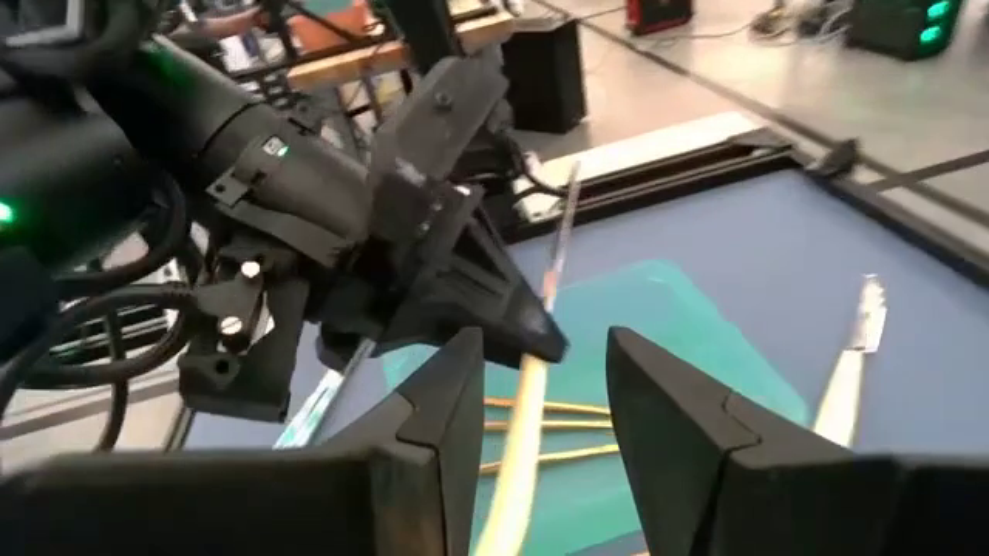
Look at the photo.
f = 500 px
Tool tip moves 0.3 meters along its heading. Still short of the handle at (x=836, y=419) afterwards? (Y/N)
N
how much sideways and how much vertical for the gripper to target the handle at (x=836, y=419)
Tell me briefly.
The offset is 0.230 meters to the right and 0.159 meters down.
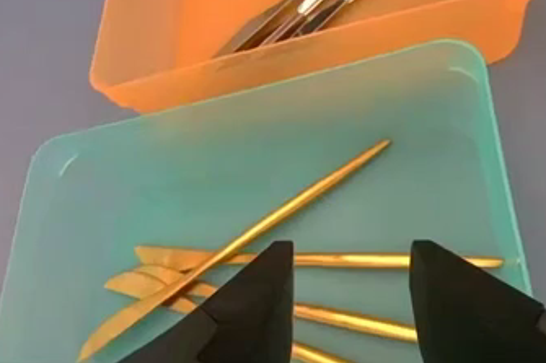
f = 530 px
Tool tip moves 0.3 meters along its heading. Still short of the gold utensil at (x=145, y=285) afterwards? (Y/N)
N
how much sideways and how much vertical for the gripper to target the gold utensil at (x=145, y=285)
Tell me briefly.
The offset is 0.103 meters to the left and 0.115 meters down.
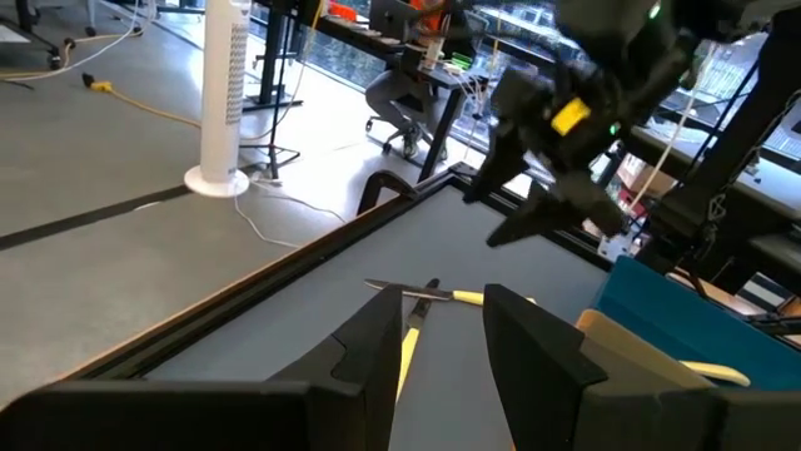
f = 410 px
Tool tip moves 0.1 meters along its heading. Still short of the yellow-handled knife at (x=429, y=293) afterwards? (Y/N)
Y
